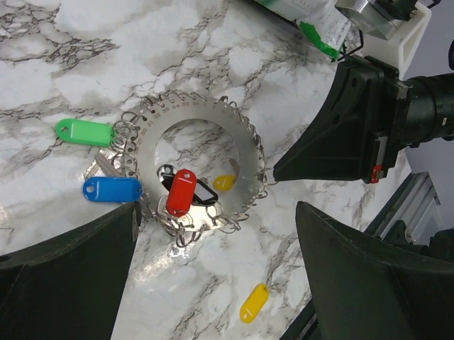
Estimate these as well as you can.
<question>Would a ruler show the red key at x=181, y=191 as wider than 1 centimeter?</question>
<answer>yes</answer>
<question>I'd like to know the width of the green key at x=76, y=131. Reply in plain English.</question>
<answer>I'd put it at 2.0 centimeters.</answer>
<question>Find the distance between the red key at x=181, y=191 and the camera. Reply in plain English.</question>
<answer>It's roughly 25.6 centimeters from the lens.</answer>
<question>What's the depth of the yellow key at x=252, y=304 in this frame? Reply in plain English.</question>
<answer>That's 31.8 centimeters.</answer>
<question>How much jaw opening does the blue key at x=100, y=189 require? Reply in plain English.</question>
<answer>I'd put it at 2.1 centimeters.</answer>
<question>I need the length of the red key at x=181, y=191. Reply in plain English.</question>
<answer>4.4 centimeters, roughly.</answer>
